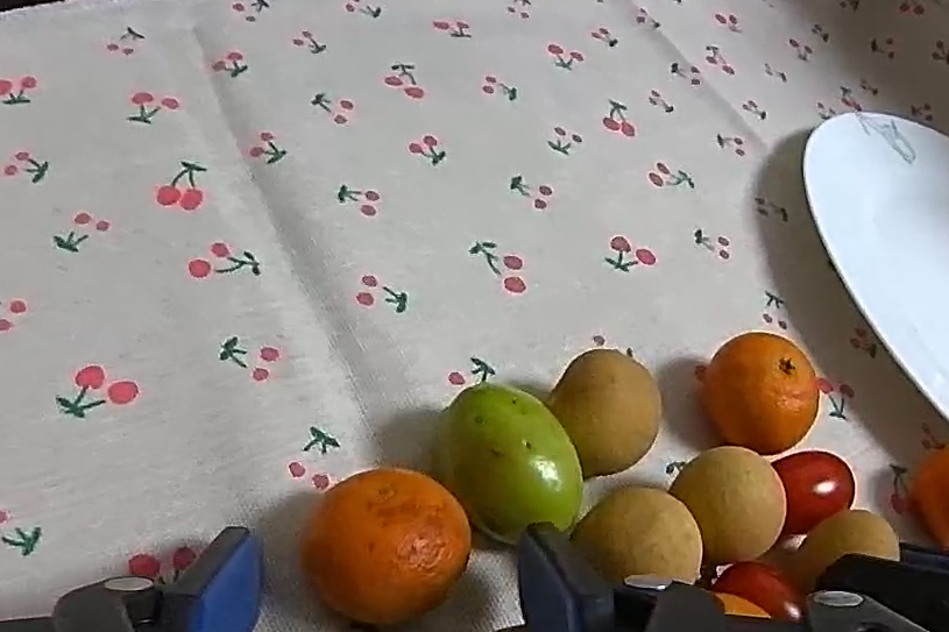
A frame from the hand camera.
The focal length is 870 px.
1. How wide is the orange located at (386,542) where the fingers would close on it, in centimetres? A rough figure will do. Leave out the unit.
3
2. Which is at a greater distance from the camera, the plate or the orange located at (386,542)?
plate
